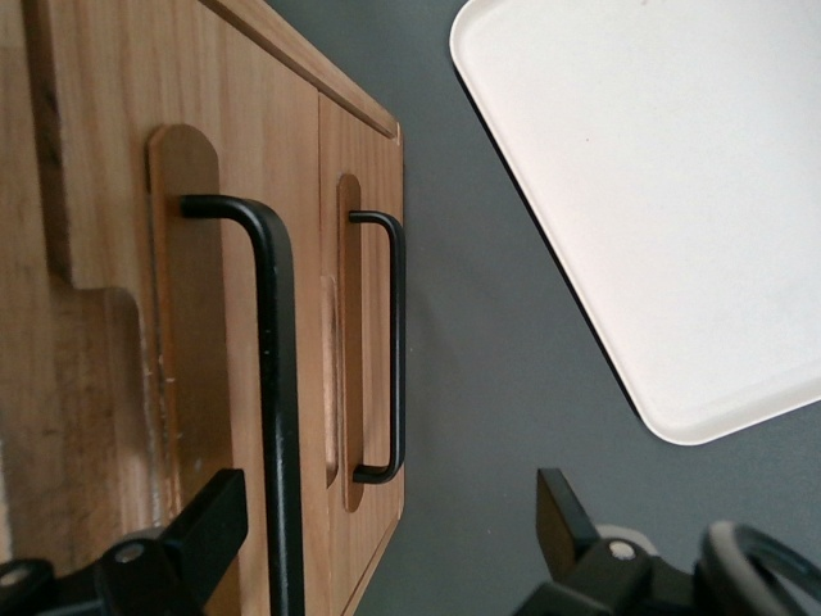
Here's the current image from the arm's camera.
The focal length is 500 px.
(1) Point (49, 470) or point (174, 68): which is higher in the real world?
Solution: Point (49, 470).
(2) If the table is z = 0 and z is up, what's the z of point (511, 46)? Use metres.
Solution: Roughly 0.000 metres.
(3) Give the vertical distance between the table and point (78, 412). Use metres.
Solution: Roughly 0.315 metres.
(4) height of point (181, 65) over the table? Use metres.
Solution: Roughly 0.268 metres.
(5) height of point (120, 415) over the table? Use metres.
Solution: Roughly 0.302 metres.
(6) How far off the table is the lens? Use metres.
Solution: Roughly 0.408 metres.
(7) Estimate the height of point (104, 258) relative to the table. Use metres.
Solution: Roughly 0.304 metres.
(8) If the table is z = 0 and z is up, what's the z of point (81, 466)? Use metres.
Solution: Roughly 0.315 metres.
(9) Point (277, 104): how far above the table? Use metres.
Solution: Roughly 0.207 metres.
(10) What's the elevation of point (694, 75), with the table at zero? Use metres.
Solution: Roughly 0.000 metres.
